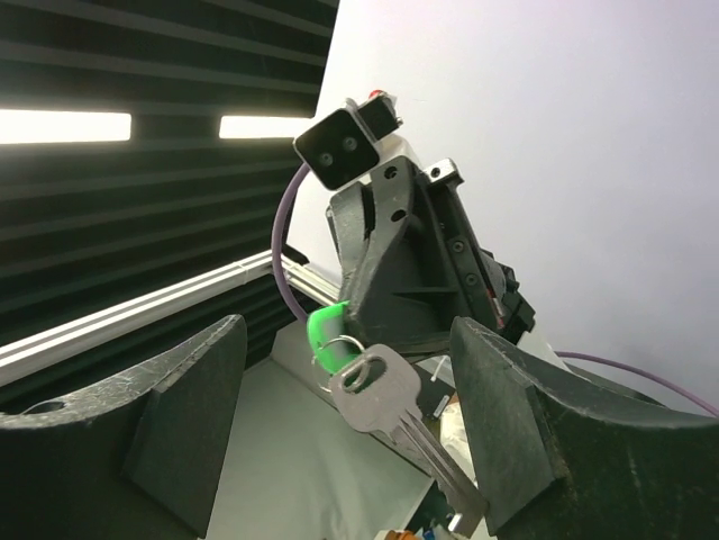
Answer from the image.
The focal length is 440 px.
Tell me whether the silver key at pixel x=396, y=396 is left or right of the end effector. right
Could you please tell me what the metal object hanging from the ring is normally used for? Opening and closing locks
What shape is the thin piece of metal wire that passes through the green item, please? A round loop
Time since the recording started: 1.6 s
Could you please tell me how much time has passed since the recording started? 1.6 seconds have passed since the recording started.
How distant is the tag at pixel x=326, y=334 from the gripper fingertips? 1.1 centimeters
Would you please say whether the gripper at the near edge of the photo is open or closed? The gripper is open.
